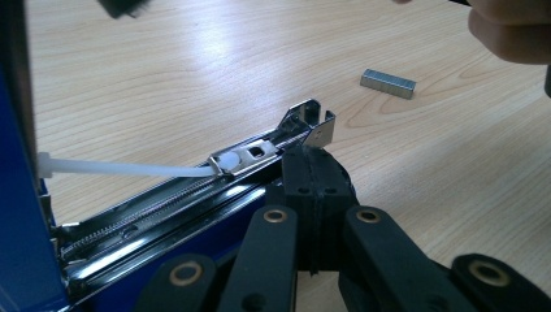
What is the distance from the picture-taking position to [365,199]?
0.423ft

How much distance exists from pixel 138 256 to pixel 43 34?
12.08 inches

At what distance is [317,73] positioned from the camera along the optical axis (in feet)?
0.709

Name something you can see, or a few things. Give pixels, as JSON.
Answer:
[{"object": "white pusher rod", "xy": [124, 169]}]

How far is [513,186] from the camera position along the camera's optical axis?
135 mm

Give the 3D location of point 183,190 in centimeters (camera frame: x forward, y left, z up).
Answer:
(8.3, 2.7, -1.0)

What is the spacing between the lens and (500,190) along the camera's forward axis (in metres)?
0.133

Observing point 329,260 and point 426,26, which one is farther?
point 426,26

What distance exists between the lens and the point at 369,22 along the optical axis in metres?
0.299

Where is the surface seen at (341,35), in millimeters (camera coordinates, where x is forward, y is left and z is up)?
(273, -65, 116)

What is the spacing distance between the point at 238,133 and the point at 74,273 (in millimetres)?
109

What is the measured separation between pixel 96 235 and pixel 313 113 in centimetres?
7.4

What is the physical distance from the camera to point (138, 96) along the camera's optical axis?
0.630 ft

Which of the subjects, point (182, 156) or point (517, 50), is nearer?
point (517, 50)

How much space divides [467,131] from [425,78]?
2.51 inches

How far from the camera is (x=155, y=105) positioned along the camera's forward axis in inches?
7.26

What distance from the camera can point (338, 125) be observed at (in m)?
0.170

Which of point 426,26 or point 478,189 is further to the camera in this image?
point 426,26
